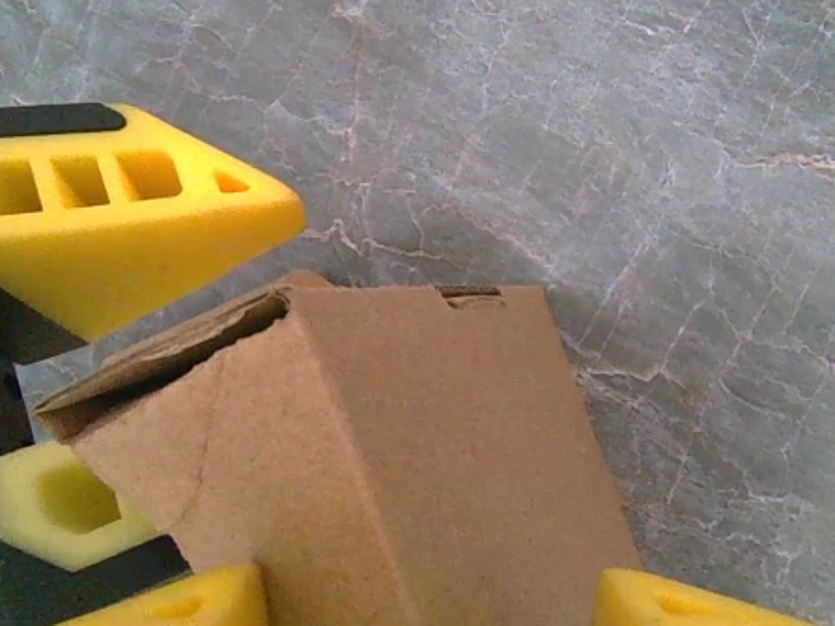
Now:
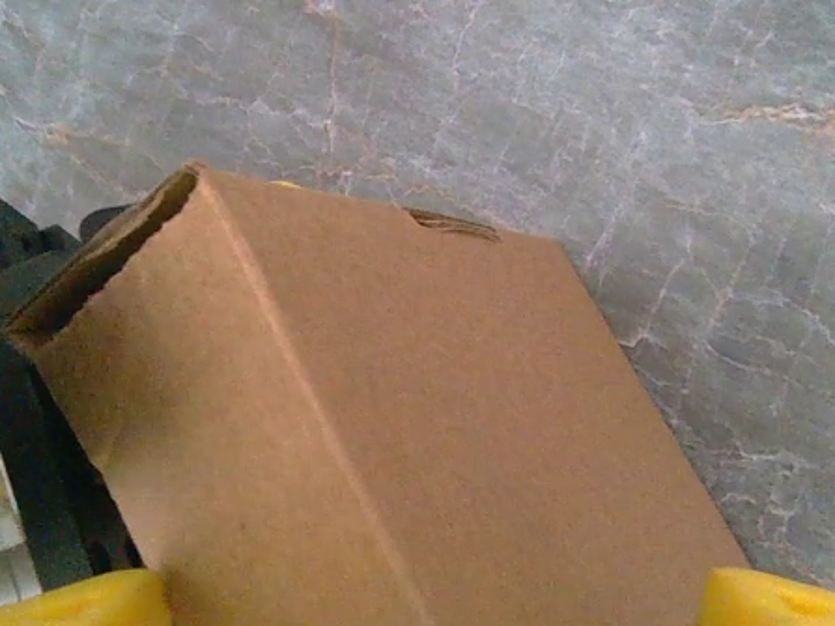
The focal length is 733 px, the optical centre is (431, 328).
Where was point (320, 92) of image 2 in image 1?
[342, 99]
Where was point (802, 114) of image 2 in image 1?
[833, 165]
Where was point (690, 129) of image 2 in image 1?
[720, 170]
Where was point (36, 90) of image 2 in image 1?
[37, 70]
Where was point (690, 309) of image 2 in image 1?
[708, 348]
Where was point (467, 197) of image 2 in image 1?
[489, 219]
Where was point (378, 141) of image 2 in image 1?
[400, 154]
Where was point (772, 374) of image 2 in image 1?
[785, 418]
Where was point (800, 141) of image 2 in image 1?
[829, 191]
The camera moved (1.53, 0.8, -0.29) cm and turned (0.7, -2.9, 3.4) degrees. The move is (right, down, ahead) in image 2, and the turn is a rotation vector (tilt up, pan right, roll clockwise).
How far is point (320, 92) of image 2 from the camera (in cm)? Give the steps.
Same point in image 1: (342, 99)
Lens distortion: small
With the camera's turn undone = (342, 99) rotated by (-0.7, 2.9, -3.4) degrees = (367, 114)
Disparity in x = 367 - 320 = 47 px
Pixels from centre = 367 - 431 = -64 px
Depth = (focal length * move right - pixels from centre * move ahead) / disparity = (733 * 1.53 - (-64) * (-0.29)) / 47 = (1121.49 - 18.56) / 47 = 1102.93 / 47 = 23.5 cm
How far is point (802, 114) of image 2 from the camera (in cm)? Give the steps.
Same point in image 1: (833, 165)
Lens distortion: small
With the camera's turn undone = (833, 165) rotated by (-0.7, 2.9, -3.4) degrees = (871, 144)
Disparity in x = 871 - 802 = 69 px
Pixels from centre = 871 - 431 = 440 px
Depth = (focal length * move right - pixels from centre * move ahead) / disparity = (733 * 1.53 - 440 * (-0.29)) / 69 = (1121.49 - (-127.6)) / 69 = 1249.09 / 69 = 18.1 cm
